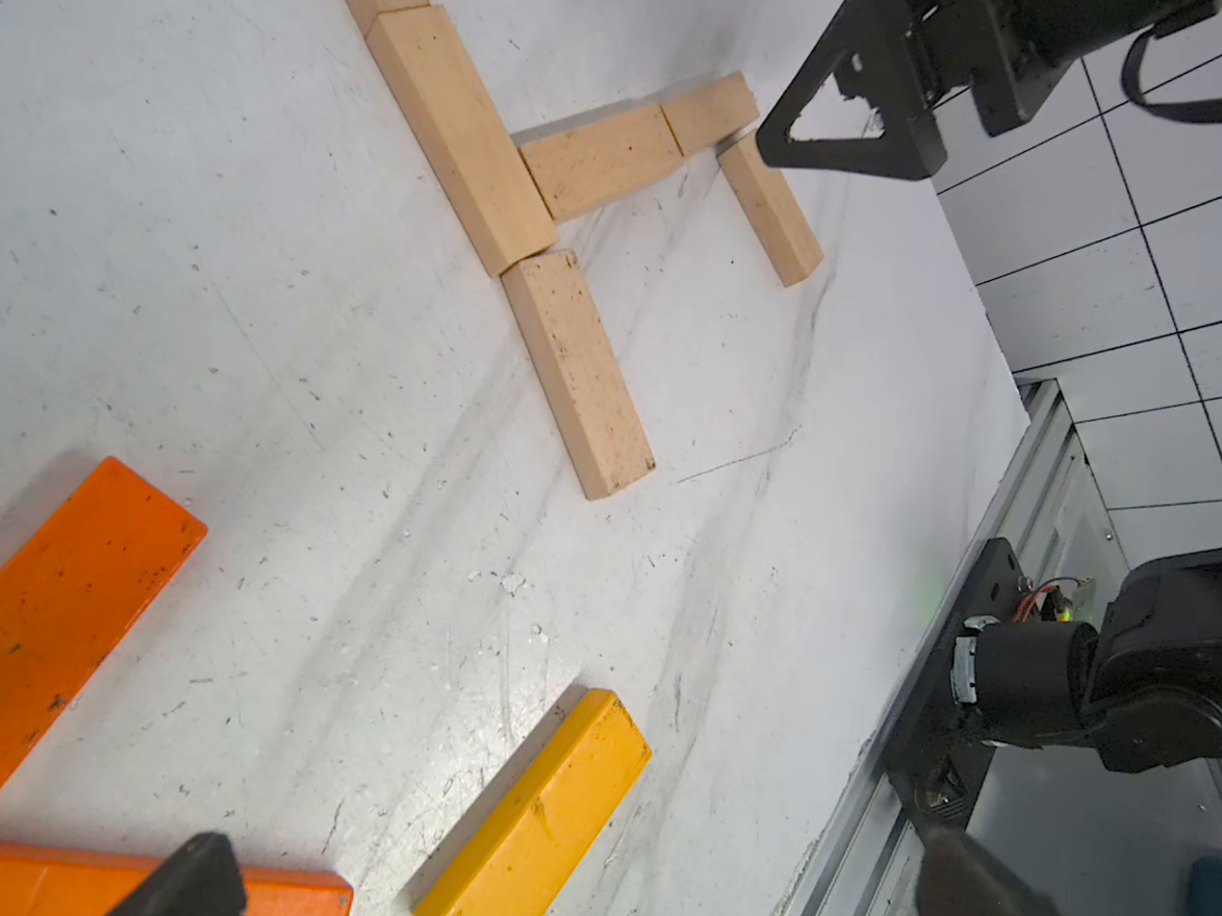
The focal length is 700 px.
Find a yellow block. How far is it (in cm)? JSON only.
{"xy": [483, 909], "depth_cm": 20.8}
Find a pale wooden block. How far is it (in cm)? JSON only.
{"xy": [545, 288], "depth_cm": 26.3}
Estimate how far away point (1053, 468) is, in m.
0.562
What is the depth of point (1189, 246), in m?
0.488
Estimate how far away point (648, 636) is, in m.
0.286
